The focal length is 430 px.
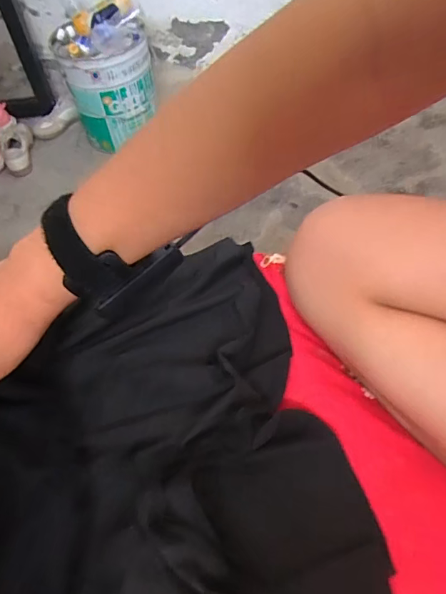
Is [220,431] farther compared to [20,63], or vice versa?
[20,63]

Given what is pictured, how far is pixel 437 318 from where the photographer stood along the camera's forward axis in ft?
1.218

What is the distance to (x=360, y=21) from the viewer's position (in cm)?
17.0

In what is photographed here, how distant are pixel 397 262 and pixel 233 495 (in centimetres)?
23.3

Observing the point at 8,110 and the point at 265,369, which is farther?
the point at 8,110

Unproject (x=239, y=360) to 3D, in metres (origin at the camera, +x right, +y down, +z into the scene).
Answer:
(0.015, 0.059, 0.397)

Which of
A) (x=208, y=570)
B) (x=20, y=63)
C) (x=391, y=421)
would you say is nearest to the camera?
(x=208, y=570)

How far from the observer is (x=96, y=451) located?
1.184 ft

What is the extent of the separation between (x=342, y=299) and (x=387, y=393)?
0.096 meters

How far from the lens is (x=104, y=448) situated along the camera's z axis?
0.364 meters

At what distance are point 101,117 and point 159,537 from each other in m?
1.308

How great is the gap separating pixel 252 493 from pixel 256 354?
0.392 feet

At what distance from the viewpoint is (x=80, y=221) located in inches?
9.02

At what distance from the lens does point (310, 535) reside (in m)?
0.333

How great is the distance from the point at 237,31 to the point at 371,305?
4.857 feet

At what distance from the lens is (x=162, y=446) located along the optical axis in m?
0.359

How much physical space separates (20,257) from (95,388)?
0.576 ft

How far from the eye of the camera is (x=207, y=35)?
1.482 meters

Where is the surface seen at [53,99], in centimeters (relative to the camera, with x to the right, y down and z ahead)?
(-61.6, -71.7, 153.3)

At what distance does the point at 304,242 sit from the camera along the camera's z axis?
1.297ft

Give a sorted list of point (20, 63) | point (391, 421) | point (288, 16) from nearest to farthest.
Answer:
point (288, 16) < point (391, 421) < point (20, 63)

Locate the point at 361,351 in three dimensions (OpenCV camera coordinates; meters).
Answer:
(0.125, 0.049, 0.390)

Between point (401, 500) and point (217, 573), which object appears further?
point (401, 500)
